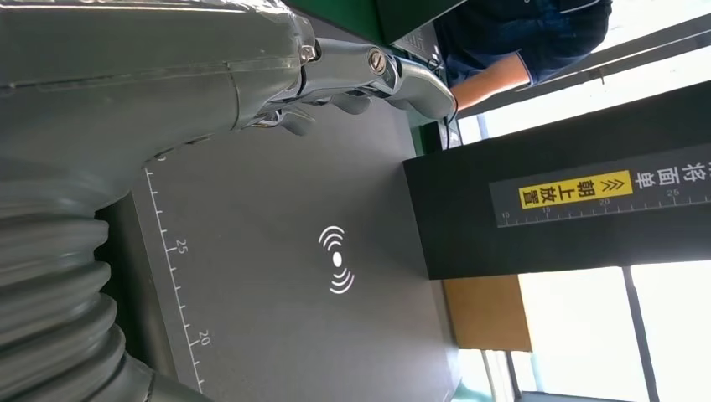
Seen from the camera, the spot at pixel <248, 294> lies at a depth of 8.4 inches.
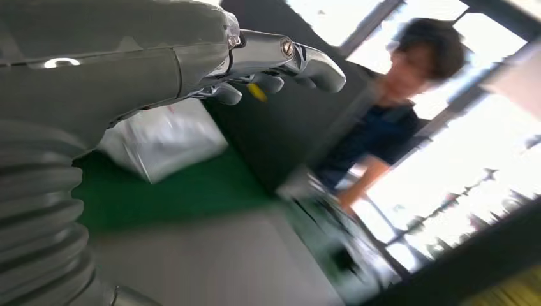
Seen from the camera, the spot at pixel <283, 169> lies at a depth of 17.5 inches.
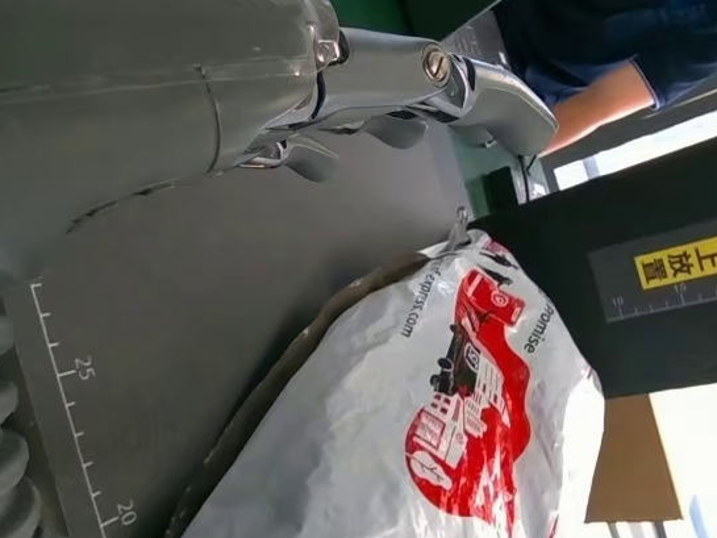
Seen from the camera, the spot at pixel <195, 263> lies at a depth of 9.5 inches.
